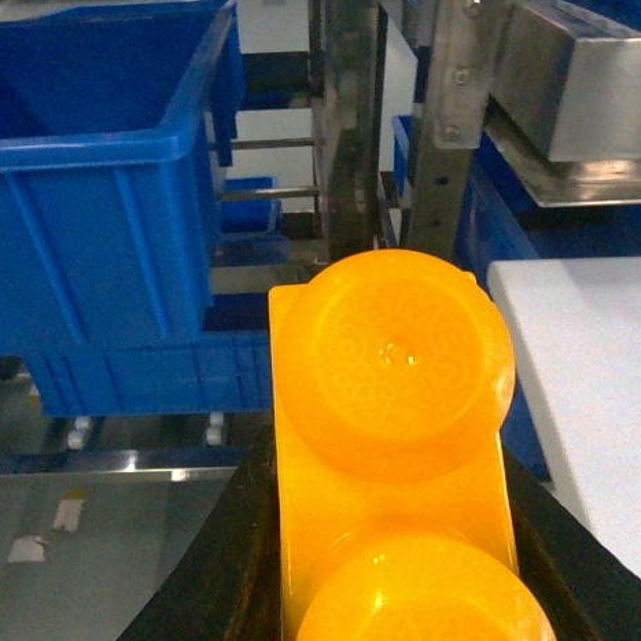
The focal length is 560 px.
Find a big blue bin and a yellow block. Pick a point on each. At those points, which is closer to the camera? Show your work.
Big blue bin: at (44, 177), depth ≈ 33.6 cm
Yellow block: at (393, 352), depth ≈ 6.7 cm
Comparison: 6.7 < 33.6
Closer: yellow block
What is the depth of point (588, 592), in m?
0.063
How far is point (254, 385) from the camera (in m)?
0.894
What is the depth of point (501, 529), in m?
0.072
